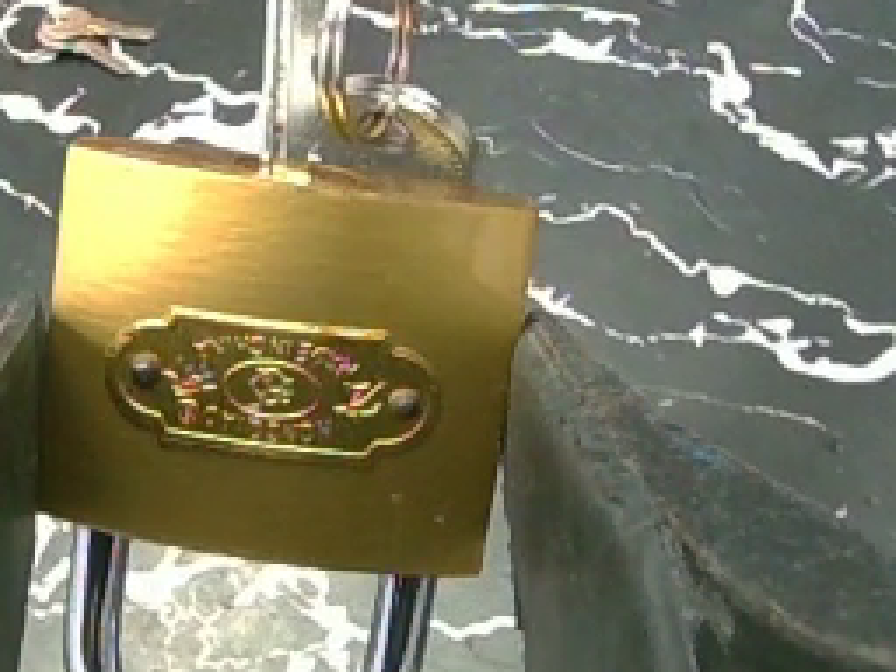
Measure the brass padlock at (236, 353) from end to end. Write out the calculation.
Physical span ≈ 4.5 cm
Endpoints: (54, 328), (505, 392)
Span in the image = √((505 - 54)² + (392 - 328)²) = 456 px
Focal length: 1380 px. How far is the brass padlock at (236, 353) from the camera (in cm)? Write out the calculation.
Depth = focal length × physical span / span in the image = 1380 × 4.5 / 456 = 13.6 cm
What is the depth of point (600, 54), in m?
0.345
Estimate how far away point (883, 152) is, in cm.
30.7
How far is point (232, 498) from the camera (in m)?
0.137
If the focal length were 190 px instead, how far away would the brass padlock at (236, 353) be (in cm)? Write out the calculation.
Depth = focal length × physical span / span in the image = 190 × 4.5 / 456 = 1.9 cm
